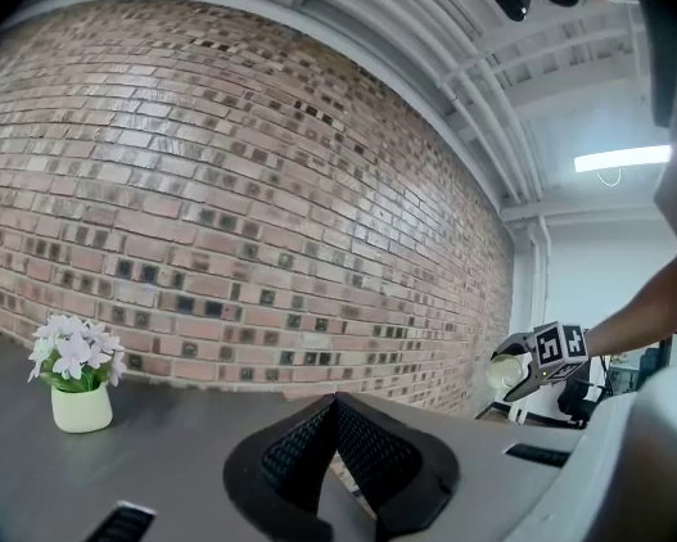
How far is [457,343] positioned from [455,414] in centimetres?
69.1

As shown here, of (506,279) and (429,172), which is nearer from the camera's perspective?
(429,172)

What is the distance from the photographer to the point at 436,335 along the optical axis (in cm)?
98.8

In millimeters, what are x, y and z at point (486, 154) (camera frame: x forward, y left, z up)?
(1522, -1450, 1194)

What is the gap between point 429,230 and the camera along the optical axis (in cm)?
98.0

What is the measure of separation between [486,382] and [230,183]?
264.1cm

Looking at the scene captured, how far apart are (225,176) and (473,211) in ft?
5.46

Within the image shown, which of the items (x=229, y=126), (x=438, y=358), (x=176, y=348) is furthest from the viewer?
(x=438, y=358)

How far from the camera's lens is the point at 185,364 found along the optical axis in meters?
0.40

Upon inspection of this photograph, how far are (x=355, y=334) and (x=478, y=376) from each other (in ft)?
5.41

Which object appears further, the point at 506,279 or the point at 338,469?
the point at 506,279

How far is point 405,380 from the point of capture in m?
0.84

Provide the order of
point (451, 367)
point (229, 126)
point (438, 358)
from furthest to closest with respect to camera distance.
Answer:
1. point (451, 367)
2. point (438, 358)
3. point (229, 126)

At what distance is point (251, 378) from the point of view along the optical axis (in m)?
0.49

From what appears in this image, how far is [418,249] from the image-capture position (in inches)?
35.97

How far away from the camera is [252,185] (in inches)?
20.87

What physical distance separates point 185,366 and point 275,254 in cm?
40.6

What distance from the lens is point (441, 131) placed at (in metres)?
1.18

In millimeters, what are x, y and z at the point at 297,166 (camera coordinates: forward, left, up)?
(606, 135, 351)

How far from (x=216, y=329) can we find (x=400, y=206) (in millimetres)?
863

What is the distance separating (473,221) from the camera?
1341mm

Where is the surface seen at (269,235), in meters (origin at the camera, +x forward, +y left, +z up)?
(0.552, 0.203, 0.106)

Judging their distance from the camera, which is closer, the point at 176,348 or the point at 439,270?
the point at 176,348
